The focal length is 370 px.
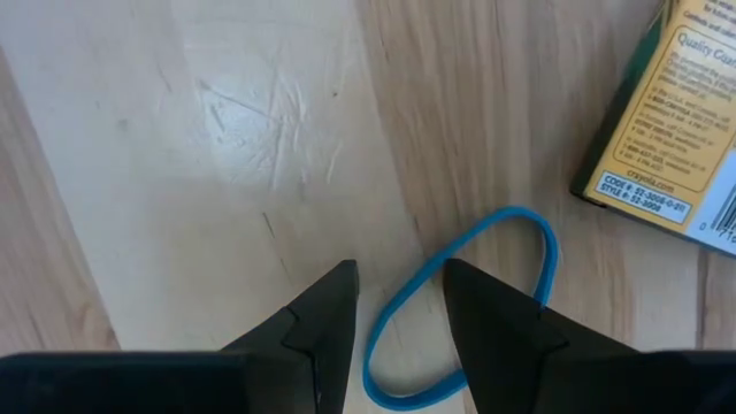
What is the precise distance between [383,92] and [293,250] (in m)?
0.046

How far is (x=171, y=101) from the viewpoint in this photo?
88 millimetres

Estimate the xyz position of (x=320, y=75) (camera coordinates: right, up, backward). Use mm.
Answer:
(-12, 32, -88)

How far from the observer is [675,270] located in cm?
10.5

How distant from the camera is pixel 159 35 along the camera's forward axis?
0.084 metres

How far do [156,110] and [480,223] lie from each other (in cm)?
8.4

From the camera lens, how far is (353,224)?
98mm

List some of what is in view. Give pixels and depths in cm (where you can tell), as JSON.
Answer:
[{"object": "flat yellow-and-green crayon pack", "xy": [680, 127], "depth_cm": 8.3}, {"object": "thin blue band", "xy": [422, 275]}]

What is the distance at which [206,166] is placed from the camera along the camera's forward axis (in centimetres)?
9.2

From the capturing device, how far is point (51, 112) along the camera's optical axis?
8.7 cm

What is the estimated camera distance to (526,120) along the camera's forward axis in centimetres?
9.3

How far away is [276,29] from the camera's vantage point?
8.5 cm

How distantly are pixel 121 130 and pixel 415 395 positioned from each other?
0.108m

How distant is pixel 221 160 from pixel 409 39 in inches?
2.12

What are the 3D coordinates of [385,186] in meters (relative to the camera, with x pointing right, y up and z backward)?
(0.004, 0.006, -0.095)
